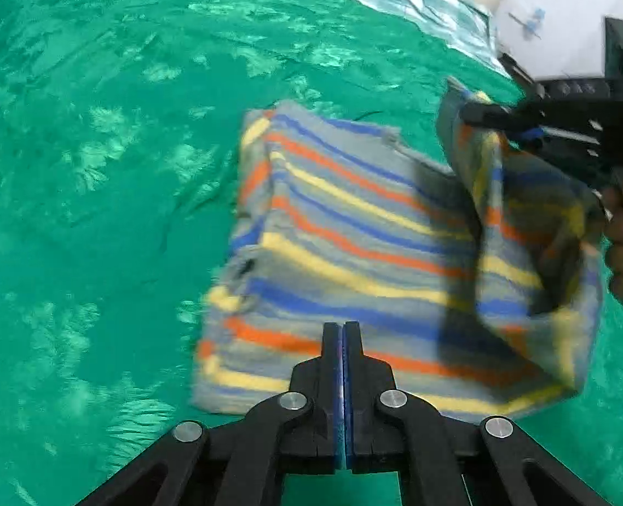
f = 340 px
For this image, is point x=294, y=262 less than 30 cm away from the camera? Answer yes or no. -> Yes.
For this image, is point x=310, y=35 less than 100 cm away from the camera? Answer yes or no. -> Yes.
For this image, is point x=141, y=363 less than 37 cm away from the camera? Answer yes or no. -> Yes.
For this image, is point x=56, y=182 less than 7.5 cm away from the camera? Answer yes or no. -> No.
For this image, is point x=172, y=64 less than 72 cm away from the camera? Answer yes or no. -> Yes.
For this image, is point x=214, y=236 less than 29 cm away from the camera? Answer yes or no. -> Yes.
